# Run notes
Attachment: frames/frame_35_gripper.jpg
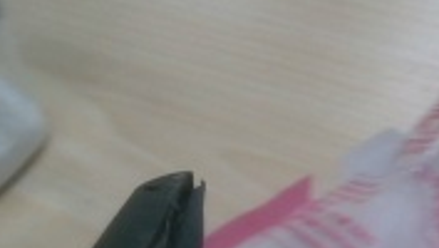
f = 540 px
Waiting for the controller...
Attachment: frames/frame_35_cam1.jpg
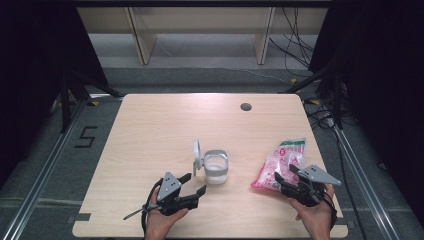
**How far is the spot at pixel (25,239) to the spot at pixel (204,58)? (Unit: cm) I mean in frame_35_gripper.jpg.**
14.8 centimetres

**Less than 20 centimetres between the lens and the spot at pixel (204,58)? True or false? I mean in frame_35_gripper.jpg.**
false

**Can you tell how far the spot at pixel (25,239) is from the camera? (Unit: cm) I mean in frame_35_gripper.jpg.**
23.1 centimetres

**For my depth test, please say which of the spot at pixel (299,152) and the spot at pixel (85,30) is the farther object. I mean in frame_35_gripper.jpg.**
the spot at pixel (85,30)

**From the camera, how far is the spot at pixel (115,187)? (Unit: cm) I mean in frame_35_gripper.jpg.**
24.9 centimetres

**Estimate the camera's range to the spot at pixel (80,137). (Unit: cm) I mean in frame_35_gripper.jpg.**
27.8 centimetres

